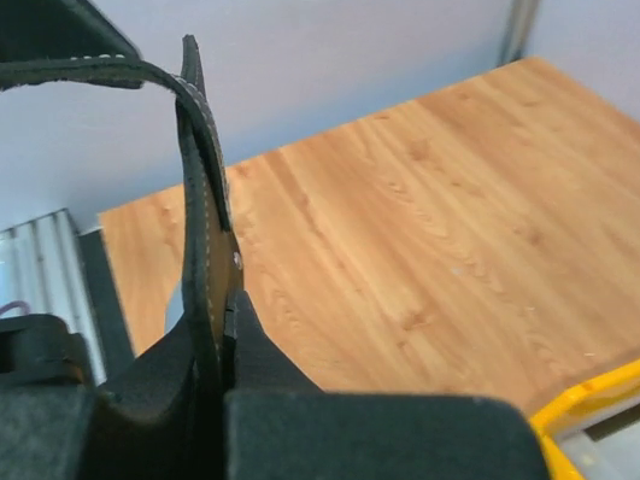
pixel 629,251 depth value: 61.5 cm
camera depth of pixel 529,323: 55.7 cm
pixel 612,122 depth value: 75.0 cm
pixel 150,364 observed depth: 8.6 cm
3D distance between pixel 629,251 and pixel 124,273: 56.8 cm
